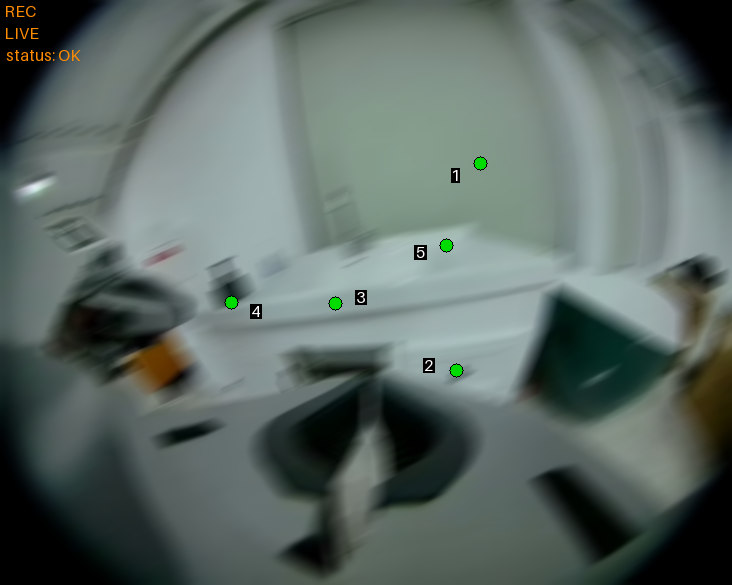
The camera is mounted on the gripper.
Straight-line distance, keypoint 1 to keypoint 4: 48.8in.
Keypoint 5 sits 24.6in from the camera.
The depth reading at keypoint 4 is 18.9in.
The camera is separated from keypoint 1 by 26.1in.
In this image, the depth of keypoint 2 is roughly 13.5in.
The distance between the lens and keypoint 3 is 11.8in.
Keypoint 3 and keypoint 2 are 11.9in apart.
